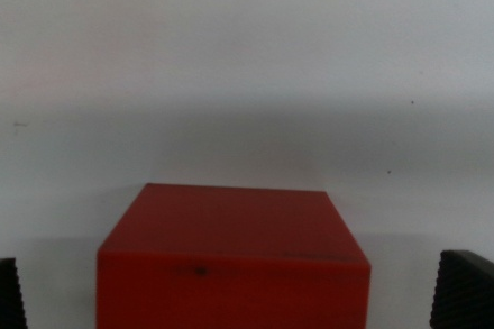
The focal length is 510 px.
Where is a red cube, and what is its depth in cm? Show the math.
Pixel: (234, 273)
Edge pixels: (98, 270), (369, 270)
Apparent size = 369 - 98 = 271 px
Actual size ≈ 5.7 cm
Depth = focal length · actual size / apparent size = 510 · 5.7 / 271 = 10.7 cm
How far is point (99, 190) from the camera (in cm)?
15.1
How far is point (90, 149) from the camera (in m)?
0.15
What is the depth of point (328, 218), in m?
0.13
